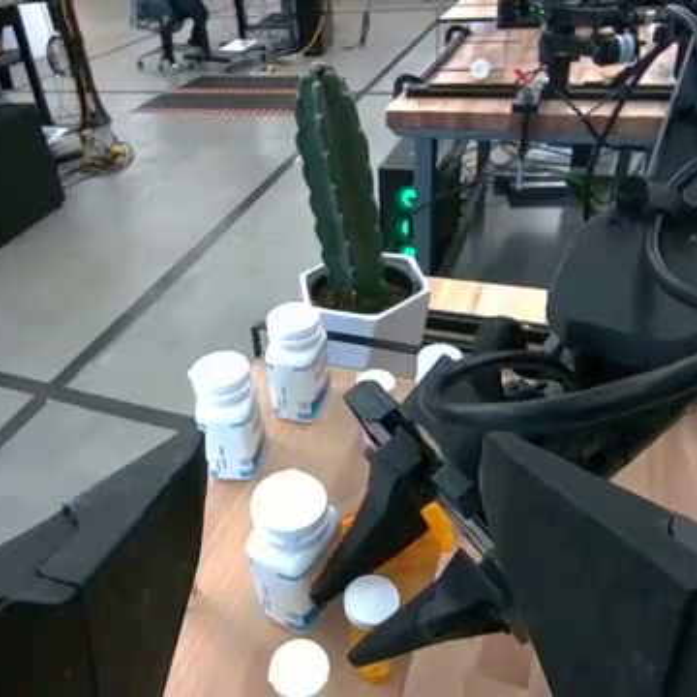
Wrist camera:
(1) What is the forward (approach-axis) distance from the jaw tips to the white cap at (303,665)?
Solution: Roughly 11.6 cm.
(2) How far should I advance the hand so its fingertips are level with the white bottle at (293,515)?
Solution: Roughly 17.3 cm.
(3) Does the white bottle at (293,515) appear on the left or right relative to the tool tip?
Solution: Left.
